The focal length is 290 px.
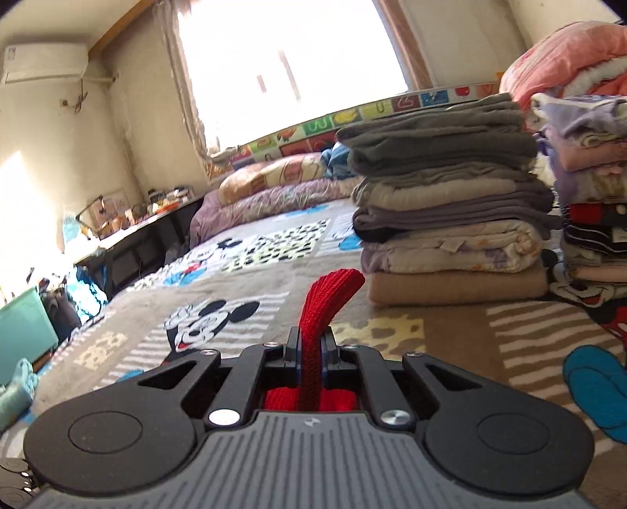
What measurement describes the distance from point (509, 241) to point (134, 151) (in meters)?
2.516

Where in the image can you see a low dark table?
(137, 234)

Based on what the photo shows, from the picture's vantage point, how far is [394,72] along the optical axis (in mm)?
1415

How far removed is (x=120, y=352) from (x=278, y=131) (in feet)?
4.795

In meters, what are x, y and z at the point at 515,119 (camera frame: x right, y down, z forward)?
(0.246, -0.173, 0.251)

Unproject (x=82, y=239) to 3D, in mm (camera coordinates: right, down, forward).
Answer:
(-1387, -157, 1385)

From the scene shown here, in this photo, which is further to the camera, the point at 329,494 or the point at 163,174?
the point at 163,174

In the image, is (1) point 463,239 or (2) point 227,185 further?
(2) point 227,185

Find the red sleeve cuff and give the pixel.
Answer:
(329, 297)

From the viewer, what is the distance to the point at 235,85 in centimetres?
156.9

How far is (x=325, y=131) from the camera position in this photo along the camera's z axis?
153.0 centimetres

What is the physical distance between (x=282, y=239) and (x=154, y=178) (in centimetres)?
171.3

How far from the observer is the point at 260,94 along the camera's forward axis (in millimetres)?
1585

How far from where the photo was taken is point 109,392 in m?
0.056

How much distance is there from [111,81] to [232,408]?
2816 mm

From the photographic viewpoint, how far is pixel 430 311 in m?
0.339

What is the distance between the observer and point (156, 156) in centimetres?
191.1

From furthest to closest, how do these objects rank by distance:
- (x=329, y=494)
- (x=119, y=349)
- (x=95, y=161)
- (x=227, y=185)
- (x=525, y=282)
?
1. (x=95, y=161)
2. (x=227, y=185)
3. (x=119, y=349)
4. (x=525, y=282)
5. (x=329, y=494)

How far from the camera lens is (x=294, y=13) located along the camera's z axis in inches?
52.75
